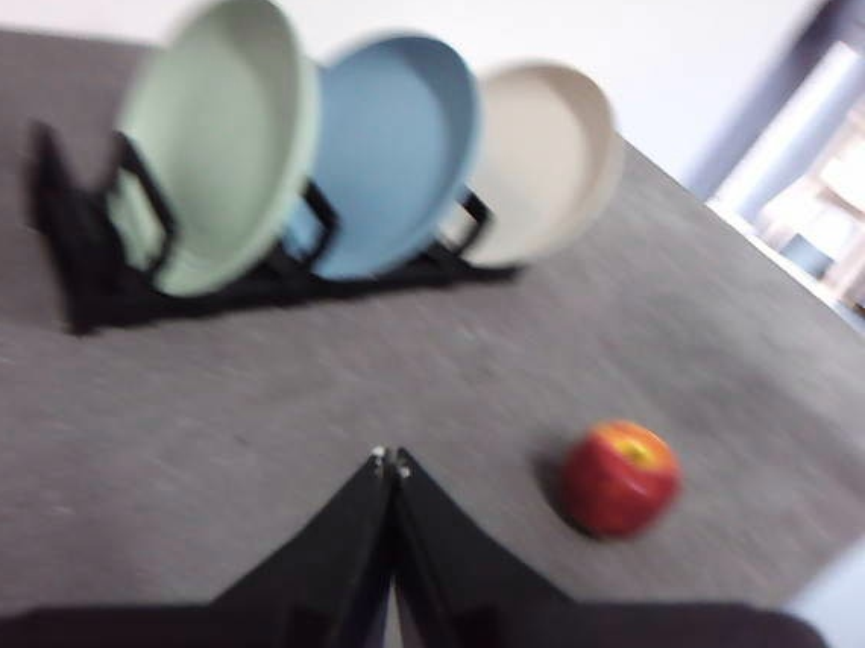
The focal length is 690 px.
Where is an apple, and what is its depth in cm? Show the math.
Location: (618, 477)
Opposite edges: (573, 522), (658, 437)
Size in the image = √((658 − 573)² + (522 − 437)²) = 120 px
True size ≈ 7.7 cm
Distance from the camera = focal length × true size / size in the image = 690 × 7.7 / 120 = 44.3 cm
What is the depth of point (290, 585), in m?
0.083
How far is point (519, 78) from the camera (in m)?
0.636
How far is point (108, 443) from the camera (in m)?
0.376
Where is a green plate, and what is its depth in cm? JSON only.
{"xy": [216, 134], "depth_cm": 47.3}
